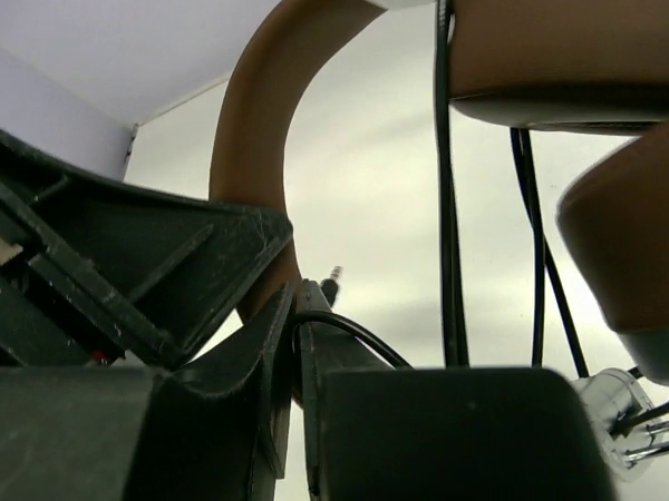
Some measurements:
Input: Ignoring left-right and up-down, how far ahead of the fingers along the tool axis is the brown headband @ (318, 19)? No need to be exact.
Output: The brown headband @ (318, 19) is 7 centimeters ahead.
